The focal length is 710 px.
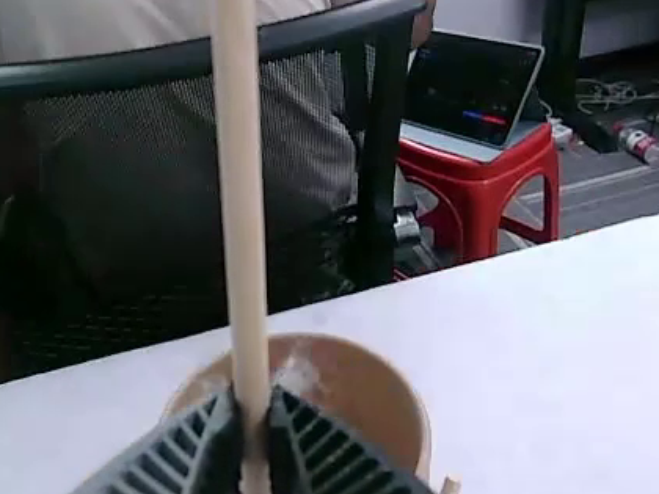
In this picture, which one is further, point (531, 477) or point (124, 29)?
point (124, 29)

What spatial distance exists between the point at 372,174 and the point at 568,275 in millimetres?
259

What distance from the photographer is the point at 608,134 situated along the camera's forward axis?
203.9 cm

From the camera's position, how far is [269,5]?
0.614 metres

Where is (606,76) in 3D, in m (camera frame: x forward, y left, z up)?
(2.415, -0.908, 0.561)

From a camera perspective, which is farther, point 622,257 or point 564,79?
point 564,79

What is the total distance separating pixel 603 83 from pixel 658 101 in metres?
0.198

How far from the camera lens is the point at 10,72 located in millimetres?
537

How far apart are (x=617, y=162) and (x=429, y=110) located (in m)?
0.773

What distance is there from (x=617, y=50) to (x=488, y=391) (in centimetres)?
217.4

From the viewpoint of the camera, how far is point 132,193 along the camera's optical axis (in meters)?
0.664

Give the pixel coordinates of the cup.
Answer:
(369, 395)

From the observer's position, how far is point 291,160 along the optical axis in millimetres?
671

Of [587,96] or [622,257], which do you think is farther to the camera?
[587,96]

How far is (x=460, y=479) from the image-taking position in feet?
1.275

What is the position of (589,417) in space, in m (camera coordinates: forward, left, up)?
(0.409, -0.147, -0.097)

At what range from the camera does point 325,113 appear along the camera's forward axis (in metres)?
0.664

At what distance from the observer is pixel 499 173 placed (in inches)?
52.22
